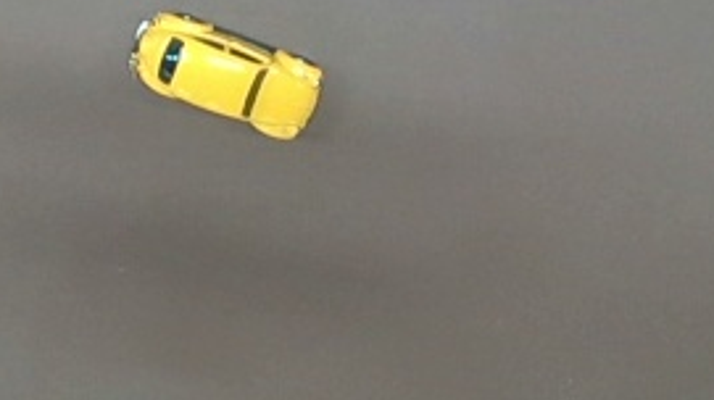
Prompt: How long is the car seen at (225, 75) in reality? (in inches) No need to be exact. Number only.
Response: 4

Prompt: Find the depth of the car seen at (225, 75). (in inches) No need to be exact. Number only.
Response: 22

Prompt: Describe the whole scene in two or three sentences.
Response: A yellow car, which looks like a toy, is seen from above near the top left of the view. It sits at an angle on a plain grey surface. The rest of the surface is empty, with some soft darker shading across it.

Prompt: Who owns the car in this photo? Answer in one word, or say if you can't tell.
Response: Unknown

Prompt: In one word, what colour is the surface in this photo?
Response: Grey

